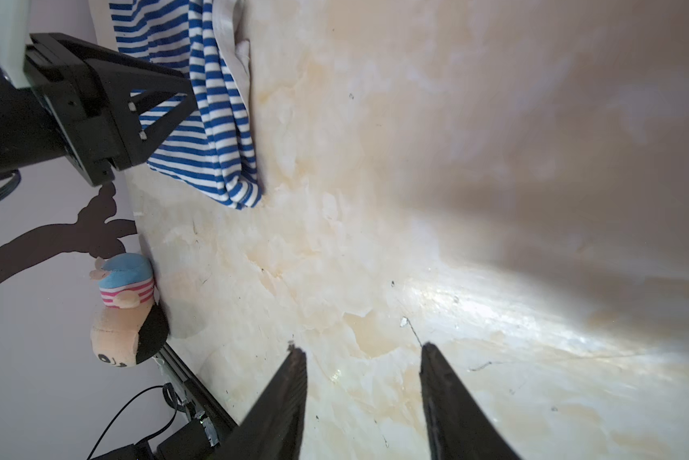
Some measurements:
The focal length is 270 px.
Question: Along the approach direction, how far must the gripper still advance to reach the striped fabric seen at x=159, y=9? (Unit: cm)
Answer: It's 23.1 centimeters.

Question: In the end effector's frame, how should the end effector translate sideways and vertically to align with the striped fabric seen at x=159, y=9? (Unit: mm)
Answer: Go 178 millimeters to the left and 125 millimeters up.

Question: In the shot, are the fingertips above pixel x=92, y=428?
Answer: Yes.

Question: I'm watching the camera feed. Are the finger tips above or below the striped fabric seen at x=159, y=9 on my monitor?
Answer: The finger tips appear below the striped fabric seen at x=159, y=9 in the photo.

